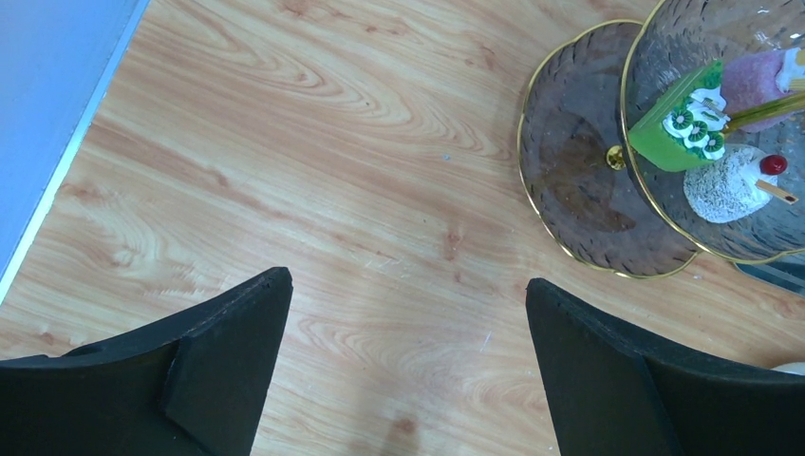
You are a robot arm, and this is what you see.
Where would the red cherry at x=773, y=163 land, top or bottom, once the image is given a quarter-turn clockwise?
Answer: bottom
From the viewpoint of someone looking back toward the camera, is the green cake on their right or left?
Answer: left
